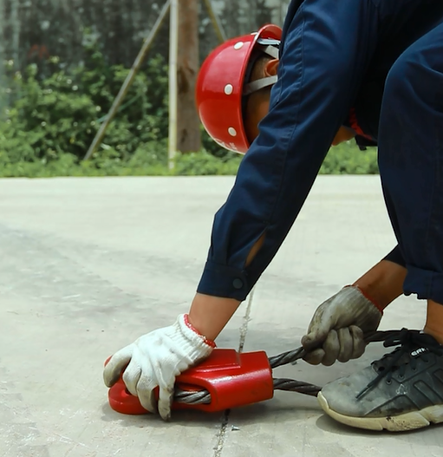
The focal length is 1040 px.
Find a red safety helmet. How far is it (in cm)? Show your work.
Location: (232, 85)
Edges: (212, 139), (265, 25)
Size in the image = √((265 - 212)² + (139 - 25)²) = 126 px
Real size ≈ 25.1 cm
Depth = focal length · real size / size in the image = 1040 · 25.1 / 126 = 207.2 cm
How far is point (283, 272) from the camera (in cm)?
276.9
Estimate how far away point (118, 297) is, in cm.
250.1
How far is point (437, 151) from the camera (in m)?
1.721
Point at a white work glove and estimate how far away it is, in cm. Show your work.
Location: (158, 363)
Edges: (107, 386), (198, 333)
Size in the image = √((198 - 107)² + (386 - 333)²) = 105 px
Real size ≈ 18.2 cm
Depth = focal length · real size / size in the image = 1040 · 18.2 / 105 = 180.3 cm
